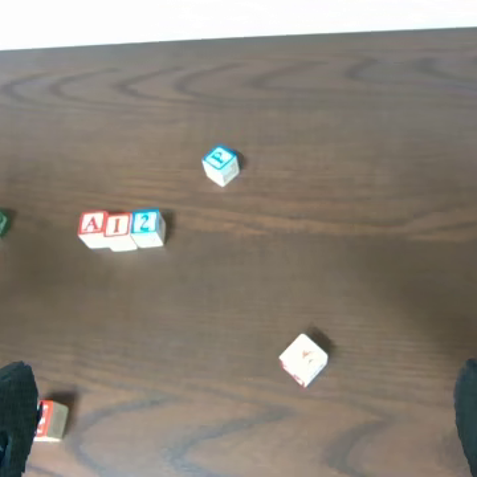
Question: Along the approach axis only, how far from the fingertips to the cube at (221, 159)?
Answer: about 0.414m

Question: Estimate how far the cube at (221, 159) sits to the left or right of the gripper tips.
Answer: 0.023m to the left

